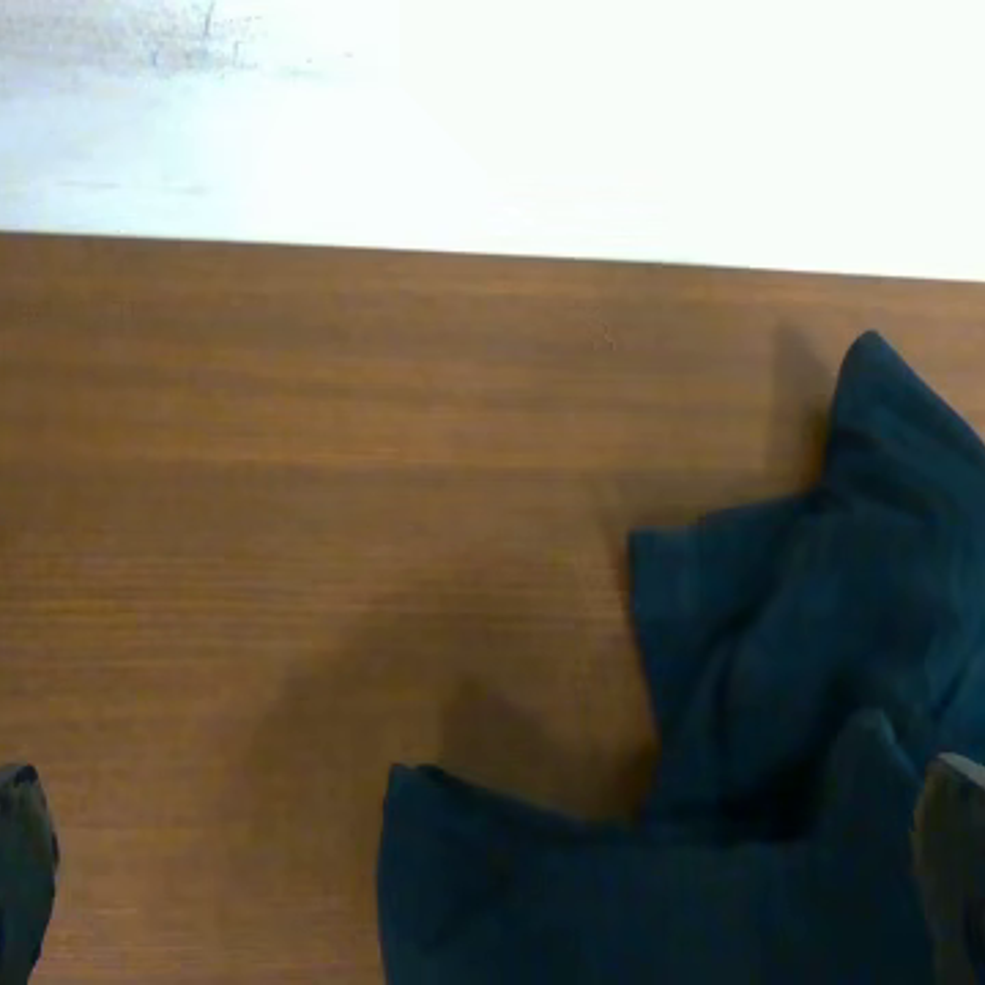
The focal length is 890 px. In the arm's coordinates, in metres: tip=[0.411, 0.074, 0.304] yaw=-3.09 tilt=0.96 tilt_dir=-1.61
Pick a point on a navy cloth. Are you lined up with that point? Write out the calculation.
Navy cloth: pixel (860, 625)
Spot straight below the gripper: (386, 930)
Offset right in the picture ≈ 0.220 m
Offset up in the picture ≈ 0.136 m
Picture right, in the arm's axes = (cos(yaw), sin(yaw)) = (cos(-3.09), sin(-3.09)) = (-0.999, -0.052)
Picture up, in the arm's axes = (-sin(yaw), cos(yaw)) = (0.052, -0.999)
Move = offset right * picture right + offset up * picture up = 0.220 * (-0.999, -0.052) + 0.136 * (0.052, -0.999) = (-0.213, -0.147) m
Target = tip + move = (0.411, 0.074) + (-0.213, -0.147) = (0.198, -0.073) m
Distance to move = sqrt((-0.213)^2 + (-0.147)^2) = 0.259 m
Lined up (within 0.02 m)? 0.259 >= 0.02, so no
